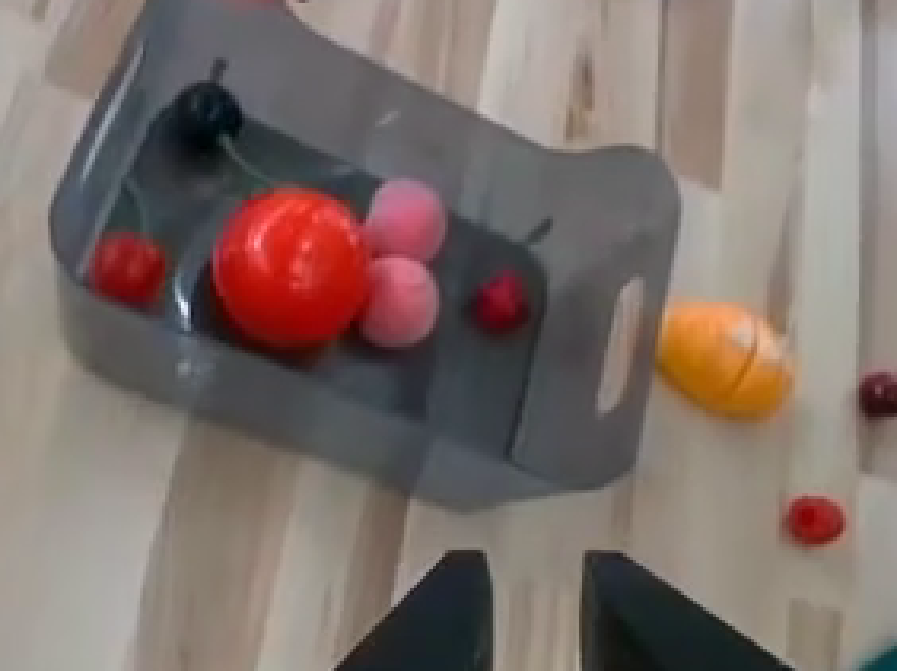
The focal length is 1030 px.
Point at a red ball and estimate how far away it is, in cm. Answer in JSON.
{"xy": [294, 246], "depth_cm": 35.2}
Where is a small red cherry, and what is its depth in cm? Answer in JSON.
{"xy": [815, 523], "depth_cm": 45.3}
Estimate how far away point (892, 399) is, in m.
0.493
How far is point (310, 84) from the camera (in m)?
0.388
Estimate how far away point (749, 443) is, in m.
0.471
